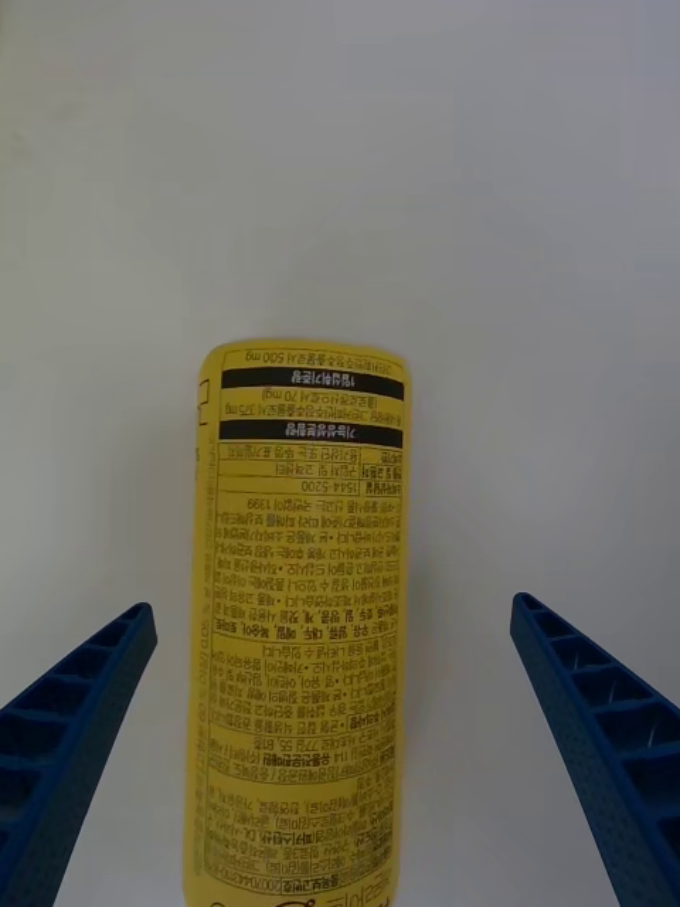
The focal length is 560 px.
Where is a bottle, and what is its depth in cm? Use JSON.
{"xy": [298, 612], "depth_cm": 13.6}
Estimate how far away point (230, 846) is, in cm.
13.7
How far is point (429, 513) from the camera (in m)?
0.20
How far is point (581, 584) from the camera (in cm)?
19.3
